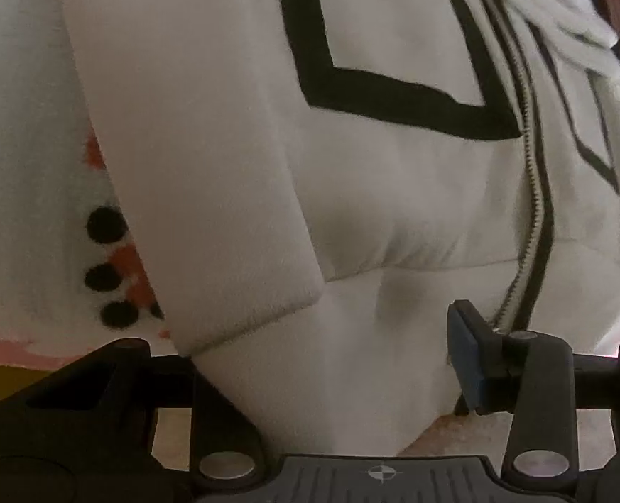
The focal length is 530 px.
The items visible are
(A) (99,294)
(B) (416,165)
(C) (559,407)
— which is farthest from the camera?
(B) (416,165)

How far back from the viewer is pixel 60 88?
102 mm

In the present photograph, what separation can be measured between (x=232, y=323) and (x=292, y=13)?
0.096 m

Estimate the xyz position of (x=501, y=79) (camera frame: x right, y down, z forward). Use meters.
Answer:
(0.086, -0.077, 0.220)

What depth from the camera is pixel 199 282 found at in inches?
3.37

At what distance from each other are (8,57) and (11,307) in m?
0.061

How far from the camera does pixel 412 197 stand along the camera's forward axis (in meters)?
0.147

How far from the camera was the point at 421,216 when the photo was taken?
147 millimetres

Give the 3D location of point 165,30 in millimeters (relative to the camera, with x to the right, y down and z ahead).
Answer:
(-28, -40, 90)

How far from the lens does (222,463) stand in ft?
0.218

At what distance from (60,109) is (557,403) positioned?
0.110 meters

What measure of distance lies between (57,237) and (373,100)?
0.095 meters

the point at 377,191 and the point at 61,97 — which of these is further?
the point at 377,191

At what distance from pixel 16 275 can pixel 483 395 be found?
10.7 cm

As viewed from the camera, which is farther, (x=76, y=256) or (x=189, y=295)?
(x=76, y=256)

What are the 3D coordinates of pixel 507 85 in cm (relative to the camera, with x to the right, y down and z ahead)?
(8.9, -7.5, 22.3)

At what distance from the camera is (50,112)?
102 millimetres

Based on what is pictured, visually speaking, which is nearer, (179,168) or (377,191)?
(179,168)

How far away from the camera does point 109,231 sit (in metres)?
0.121

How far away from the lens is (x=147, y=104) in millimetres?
86

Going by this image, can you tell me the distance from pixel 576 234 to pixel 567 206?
0.018 meters

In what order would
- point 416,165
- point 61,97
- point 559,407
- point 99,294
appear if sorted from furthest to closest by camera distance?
1. point 416,165
2. point 99,294
3. point 61,97
4. point 559,407

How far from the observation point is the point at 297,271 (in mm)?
89
